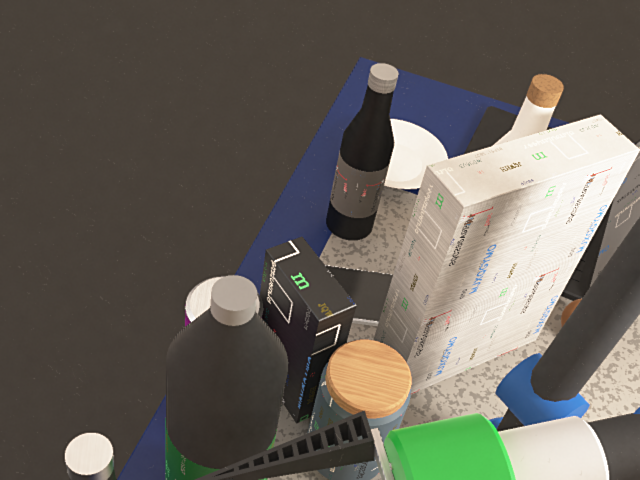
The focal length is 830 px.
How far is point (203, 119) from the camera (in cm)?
221.5
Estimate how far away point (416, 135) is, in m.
1.157
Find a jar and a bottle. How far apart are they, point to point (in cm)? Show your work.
Jar: at (359, 389), depth ≈ 71.2 cm
Bottle: at (223, 384), depth ≈ 55.8 cm
Gap across the image ≈ 10.4 cm
Depth gap = 71.2 − 55.8 = 15.4 cm
Straight-line distance = √(gap across the image² + depth gap²) = √(10.4² + 15.4²) = 18.6 cm
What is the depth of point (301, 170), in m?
1.097
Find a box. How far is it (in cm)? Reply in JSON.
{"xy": [498, 245], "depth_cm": 73.5}
